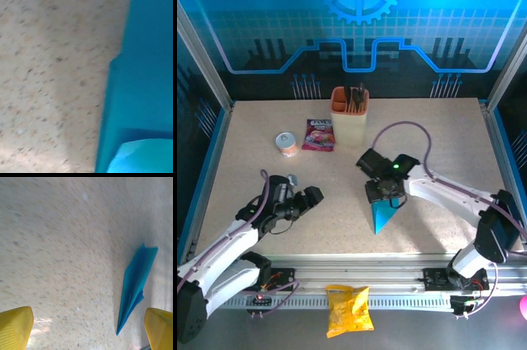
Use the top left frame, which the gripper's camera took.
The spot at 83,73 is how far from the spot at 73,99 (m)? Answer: Looks like 0.021 meters.
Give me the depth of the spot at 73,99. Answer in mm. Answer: Around 217 millimeters.
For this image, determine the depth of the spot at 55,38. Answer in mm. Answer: Its depth is about 214 millimeters.
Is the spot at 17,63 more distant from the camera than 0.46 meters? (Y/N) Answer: N
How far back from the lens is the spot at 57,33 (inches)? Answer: I'd say 8.4 inches.
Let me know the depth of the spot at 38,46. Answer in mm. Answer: Roughly 217 millimeters from the viewpoint.
